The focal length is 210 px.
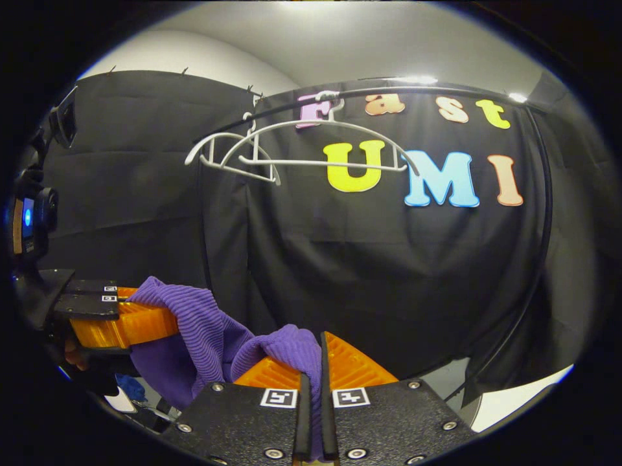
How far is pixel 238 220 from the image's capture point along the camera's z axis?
4.078 ft

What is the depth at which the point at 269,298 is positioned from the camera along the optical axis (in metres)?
1.203

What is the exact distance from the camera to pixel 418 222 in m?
0.842

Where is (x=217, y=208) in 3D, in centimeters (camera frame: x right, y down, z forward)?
(-54.6, -16.7, 112.1)

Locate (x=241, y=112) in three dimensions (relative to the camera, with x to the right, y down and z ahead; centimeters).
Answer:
(-49.7, -97.8, 119.8)

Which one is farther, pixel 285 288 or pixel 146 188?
pixel 285 288

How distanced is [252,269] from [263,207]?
455 mm

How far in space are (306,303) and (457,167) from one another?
1116 millimetres

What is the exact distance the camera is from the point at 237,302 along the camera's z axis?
1200 mm

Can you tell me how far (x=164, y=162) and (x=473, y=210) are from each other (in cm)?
153.1

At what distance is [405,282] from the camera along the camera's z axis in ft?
2.775

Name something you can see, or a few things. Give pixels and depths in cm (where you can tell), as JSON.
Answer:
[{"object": "thin dark rail", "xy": [394, 89], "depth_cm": 27.9}, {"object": "white hanger", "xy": [300, 145]}]

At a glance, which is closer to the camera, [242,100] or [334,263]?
[334,263]

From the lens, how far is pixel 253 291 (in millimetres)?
1270

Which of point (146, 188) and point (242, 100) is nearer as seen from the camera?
point (146, 188)

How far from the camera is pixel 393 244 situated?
2.903 feet

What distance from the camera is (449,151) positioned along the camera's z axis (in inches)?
31.10

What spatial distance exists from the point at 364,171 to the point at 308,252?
1.829 ft
